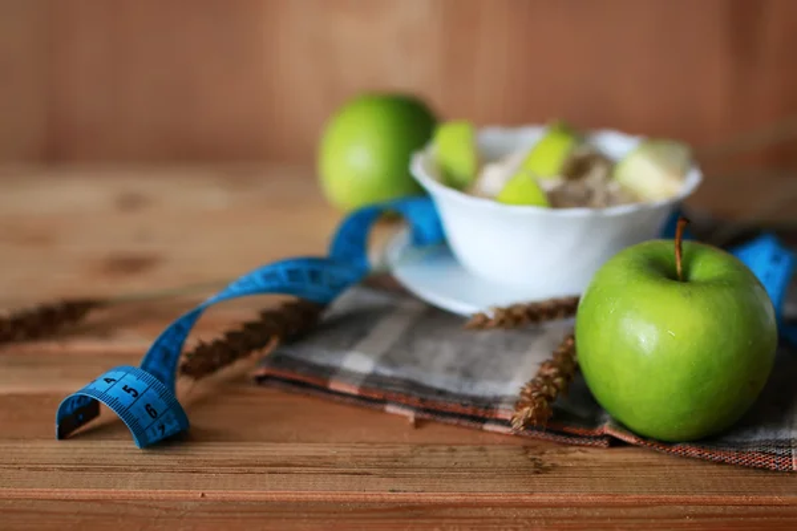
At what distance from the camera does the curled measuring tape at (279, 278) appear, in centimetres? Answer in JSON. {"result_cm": 63}
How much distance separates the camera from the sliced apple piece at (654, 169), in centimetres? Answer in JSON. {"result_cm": 65}
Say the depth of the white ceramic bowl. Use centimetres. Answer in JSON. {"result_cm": 62}
